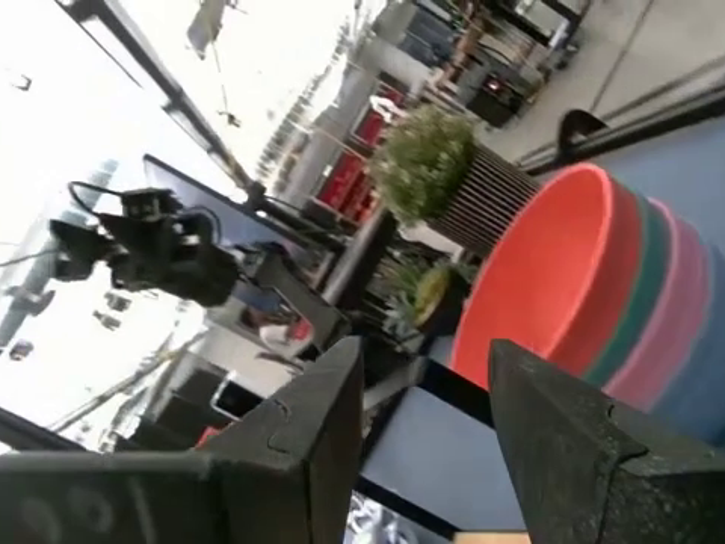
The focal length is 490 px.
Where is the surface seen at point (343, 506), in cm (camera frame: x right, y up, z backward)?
(-0.3, -4.0, -8.3)

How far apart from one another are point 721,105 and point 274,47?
3.89 meters

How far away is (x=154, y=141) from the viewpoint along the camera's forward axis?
3.41m

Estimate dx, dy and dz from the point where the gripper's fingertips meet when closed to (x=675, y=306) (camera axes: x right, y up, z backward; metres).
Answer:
(0.111, 0.005, -0.081)

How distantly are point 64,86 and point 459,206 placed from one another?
2.74 m

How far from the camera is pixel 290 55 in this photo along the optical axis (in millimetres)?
3826

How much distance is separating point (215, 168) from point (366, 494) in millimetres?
3705

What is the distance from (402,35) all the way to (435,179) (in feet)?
12.10

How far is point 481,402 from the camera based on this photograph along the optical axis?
0.569 feet

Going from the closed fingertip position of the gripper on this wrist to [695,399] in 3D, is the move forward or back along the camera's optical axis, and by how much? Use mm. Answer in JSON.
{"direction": "forward", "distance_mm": 93}

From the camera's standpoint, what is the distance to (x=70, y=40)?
2.49 metres

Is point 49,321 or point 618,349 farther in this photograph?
point 49,321

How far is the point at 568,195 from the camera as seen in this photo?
0.866 feet

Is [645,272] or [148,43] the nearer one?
[645,272]

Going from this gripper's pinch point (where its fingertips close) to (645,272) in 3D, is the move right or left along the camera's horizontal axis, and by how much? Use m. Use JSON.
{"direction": "right", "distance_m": 0.098}

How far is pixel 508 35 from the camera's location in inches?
146.68

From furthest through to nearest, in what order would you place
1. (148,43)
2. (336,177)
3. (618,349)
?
(336,177) > (148,43) > (618,349)

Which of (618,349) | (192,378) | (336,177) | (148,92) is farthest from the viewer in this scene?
(336,177)

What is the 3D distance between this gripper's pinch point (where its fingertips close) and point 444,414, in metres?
0.53

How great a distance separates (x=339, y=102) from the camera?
3.92 metres

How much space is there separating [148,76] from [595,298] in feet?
9.80

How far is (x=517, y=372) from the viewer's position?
8.4 cm

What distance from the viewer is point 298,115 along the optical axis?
12.748ft

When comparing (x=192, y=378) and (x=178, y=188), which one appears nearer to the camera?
(x=178, y=188)

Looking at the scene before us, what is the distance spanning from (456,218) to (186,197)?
741 mm

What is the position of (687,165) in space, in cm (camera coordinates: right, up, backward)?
(27.4, 9.0, -39.8)

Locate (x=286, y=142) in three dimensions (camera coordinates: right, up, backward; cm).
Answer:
(-59.8, 102.0, -390.0)
